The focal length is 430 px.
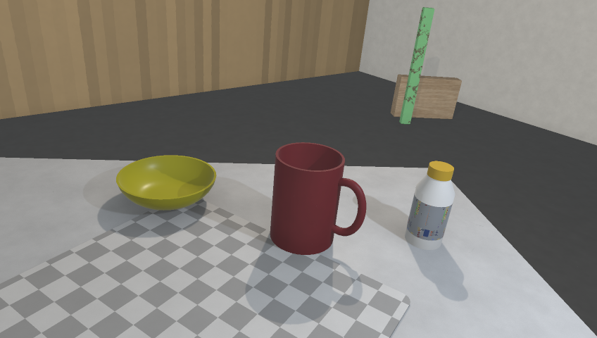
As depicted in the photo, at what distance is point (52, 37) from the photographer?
237.0 cm

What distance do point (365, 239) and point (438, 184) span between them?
118 millimetres

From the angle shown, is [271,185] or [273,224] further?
[271,185]

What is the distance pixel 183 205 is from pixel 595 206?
2.153m

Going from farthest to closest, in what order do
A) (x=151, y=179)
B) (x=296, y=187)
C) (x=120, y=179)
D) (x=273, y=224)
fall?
(x=151, y=179), (x=120, y=179), (x=273, y=224), (x=296, y=187)

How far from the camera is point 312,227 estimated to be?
502 mm

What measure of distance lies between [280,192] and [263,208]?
121mm

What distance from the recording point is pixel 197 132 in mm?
2438

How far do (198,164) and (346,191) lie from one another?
23.3 cm

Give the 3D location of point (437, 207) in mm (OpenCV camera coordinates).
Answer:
(171, 47, 527)

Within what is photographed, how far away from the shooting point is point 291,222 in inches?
19.81

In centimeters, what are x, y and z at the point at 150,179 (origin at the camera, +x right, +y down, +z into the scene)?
(-21.8, 1.5, 63.1)

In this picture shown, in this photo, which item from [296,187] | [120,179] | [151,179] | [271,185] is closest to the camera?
[296,187]

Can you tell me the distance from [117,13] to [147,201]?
2.395 m

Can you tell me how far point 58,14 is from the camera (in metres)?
2.347

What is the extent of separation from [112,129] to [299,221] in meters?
2.151

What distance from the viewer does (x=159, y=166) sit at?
2.113 feet

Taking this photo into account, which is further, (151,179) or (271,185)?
(271,185)

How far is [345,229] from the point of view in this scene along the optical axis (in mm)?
518

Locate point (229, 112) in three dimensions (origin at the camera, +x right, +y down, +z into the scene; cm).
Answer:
(-45.0, -36.8, 278.6)

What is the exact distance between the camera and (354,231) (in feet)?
1.674

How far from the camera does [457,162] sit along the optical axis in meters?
2.374
